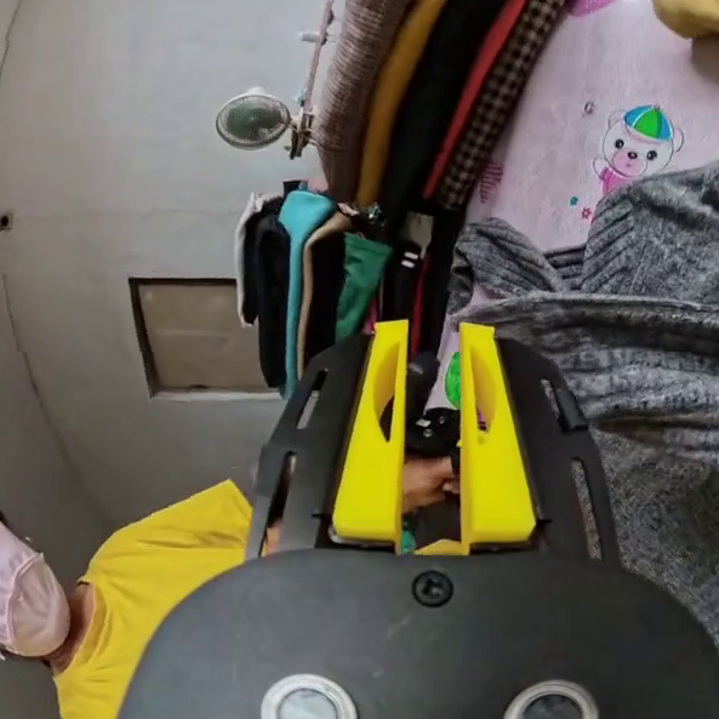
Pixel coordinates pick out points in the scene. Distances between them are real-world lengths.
The vector from pixel (690, 180) to pixel (633, 540) has a length of 0.367 m.
Pixel (524, 27) sits 0.318 m from the camera.
Out of pixel (680, 568) and pixel (525, 489), closest to the camera is pixel (525, 489).
Pixel (628, 124) sits 0.244 m from the camera.
Of pixel (481, 186) and pixel (690, 180), the more remote from the camera is pixel (481, 186).
